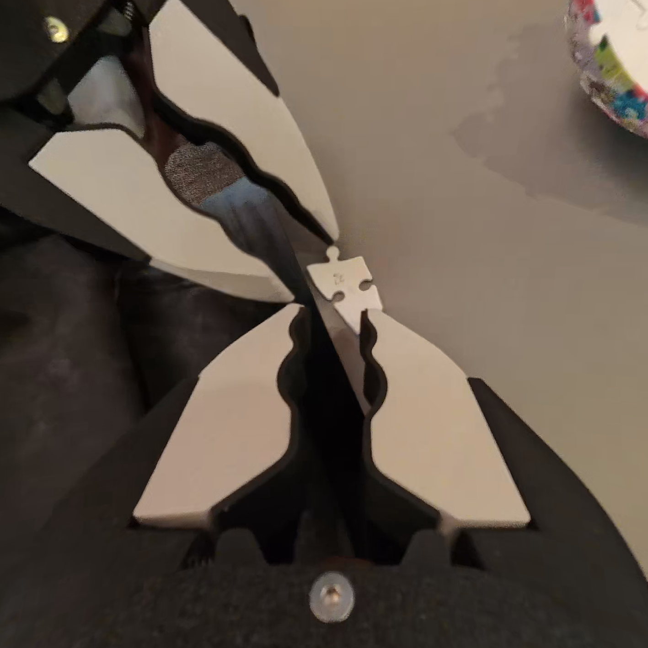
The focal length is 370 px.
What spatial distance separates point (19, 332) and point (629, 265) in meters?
0.257

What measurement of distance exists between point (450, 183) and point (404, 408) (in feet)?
0.429

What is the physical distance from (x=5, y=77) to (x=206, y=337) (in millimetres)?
125

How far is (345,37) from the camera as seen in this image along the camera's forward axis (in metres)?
0.223

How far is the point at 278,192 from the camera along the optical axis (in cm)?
14.9

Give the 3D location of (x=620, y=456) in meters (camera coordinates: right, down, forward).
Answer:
(0.103, 0.046, 0.121)

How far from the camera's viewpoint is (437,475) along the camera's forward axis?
67 mm

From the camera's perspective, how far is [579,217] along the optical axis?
15.5 cm

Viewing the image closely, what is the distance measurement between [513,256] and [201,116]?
0.131m

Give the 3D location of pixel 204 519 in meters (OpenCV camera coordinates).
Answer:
(-0.020, 0.033, 0.061)

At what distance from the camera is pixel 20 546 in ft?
0.392

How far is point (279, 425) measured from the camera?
0.258ft

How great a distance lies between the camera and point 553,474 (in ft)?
0.220

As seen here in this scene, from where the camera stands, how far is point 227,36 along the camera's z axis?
12.9 cm

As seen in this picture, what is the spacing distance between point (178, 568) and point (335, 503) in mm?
96

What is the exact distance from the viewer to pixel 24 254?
0.632 feet

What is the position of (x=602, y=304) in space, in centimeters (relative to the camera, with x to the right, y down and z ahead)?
(10.9, -0.7, 14.0)
